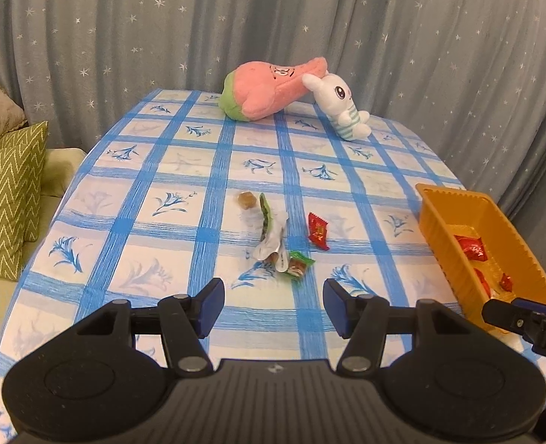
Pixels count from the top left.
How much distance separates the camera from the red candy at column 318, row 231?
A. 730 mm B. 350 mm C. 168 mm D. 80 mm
B
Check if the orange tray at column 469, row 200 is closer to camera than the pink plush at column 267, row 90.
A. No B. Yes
B
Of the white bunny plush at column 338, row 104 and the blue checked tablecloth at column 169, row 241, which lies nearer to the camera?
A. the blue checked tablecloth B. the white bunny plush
A
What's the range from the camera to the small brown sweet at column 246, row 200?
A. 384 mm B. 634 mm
A
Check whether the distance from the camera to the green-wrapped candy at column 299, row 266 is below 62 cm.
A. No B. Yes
B
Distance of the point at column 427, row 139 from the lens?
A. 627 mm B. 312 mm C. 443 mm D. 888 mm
D
